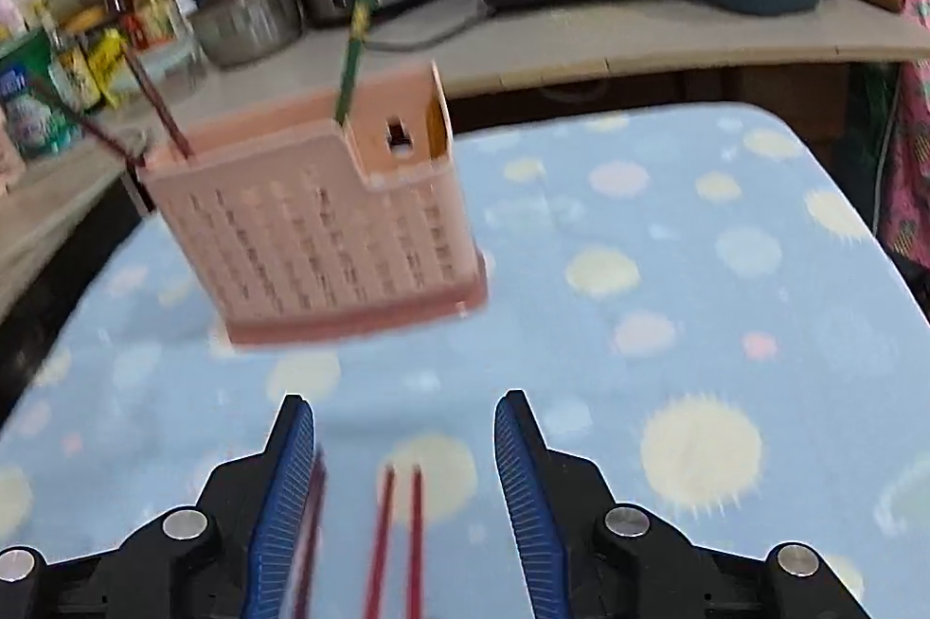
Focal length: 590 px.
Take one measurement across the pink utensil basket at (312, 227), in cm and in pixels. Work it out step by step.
Actual span ~ 15.6 cm
Edges: (283, 101), (343, 336)
Apparent span = sqrt((343 - 283)**2 + (336 - 101)**2) = 243 px
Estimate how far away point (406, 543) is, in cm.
25.8
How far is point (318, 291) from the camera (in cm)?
36.4
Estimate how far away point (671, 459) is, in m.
0.250
